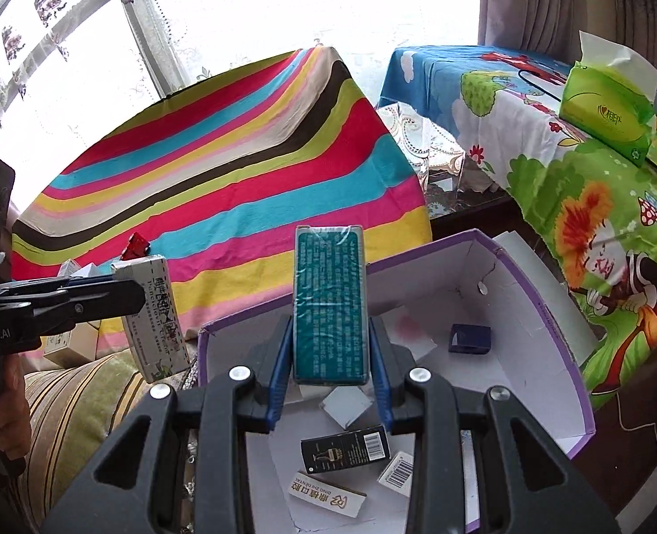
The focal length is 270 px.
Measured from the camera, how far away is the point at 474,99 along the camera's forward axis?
30.0cm

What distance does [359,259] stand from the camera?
0.114 metres

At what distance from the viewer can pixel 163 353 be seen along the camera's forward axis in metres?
0.131

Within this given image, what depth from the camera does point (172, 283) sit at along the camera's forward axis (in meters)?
0.290

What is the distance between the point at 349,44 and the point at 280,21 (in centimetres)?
18.6

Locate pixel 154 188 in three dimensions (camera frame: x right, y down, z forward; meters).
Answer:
(-0.367, -0.159, 0.470)

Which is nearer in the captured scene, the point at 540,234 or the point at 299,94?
the point at 540,234

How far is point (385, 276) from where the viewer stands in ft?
0.847

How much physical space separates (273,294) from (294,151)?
26.9 centimetres

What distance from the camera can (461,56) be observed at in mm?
372

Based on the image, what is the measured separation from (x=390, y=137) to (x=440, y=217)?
72.3 centimetres

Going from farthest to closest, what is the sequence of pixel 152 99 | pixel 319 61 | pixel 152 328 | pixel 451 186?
pixel 451 186, pixel 152 99, pixel 319 61, pixel 152 328

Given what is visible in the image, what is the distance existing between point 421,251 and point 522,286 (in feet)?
0.345

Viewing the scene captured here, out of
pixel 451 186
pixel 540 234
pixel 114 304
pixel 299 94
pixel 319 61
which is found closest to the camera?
pixel 114 304

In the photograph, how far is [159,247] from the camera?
0.343m

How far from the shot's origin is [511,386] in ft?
0.789

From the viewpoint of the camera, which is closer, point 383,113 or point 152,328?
point 152,328

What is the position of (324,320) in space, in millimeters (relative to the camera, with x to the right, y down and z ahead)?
(-2, 21, 105)

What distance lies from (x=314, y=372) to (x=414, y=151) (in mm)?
841

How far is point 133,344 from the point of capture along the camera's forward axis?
0.118 metres

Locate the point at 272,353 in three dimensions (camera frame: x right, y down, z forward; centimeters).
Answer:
(-1.9, 3.0, 9.0)

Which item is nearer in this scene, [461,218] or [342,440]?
[342,440]

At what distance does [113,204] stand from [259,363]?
0.658 m
